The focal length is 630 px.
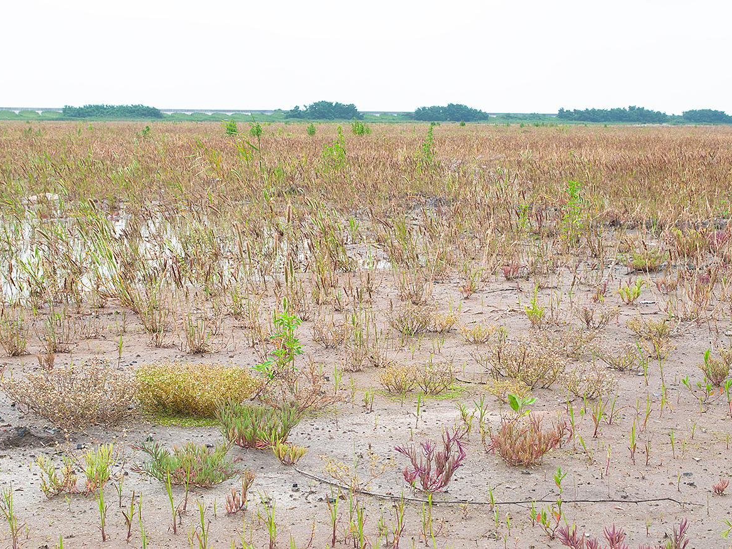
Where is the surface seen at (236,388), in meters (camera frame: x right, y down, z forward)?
(-0.73, 0.64, 3.59)

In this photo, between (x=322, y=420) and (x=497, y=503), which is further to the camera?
(x=322, y=420)

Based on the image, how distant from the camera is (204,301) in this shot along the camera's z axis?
5.19 m

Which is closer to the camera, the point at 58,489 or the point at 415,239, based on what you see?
the point at 58,489

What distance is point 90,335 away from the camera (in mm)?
4961

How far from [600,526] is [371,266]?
4.54m

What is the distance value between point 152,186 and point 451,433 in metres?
9.57

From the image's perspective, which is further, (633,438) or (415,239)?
(415,239)

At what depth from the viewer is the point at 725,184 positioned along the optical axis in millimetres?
9403

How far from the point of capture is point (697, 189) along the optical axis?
894 centimetres

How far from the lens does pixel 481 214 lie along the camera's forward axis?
8154 millimetres

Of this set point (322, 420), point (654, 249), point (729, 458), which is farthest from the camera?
point (654, 249)

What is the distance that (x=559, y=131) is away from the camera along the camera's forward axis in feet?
96.6

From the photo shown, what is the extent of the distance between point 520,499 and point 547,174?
29.4 feet

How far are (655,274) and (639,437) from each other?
3678mm

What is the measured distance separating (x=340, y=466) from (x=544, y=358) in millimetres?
1546

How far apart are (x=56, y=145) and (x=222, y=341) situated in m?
15.2

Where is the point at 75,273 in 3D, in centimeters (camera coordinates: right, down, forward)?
(-279, -1, 614)

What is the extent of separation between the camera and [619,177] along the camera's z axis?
404 inches

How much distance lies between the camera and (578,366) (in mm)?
4120

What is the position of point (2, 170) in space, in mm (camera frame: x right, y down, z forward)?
(-7270, -2083, 12833)

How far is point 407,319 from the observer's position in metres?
4.89

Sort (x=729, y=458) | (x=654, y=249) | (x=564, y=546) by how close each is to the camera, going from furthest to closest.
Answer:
(x=654, y=249) → (x=729, y=458) → (x=564, y=546)
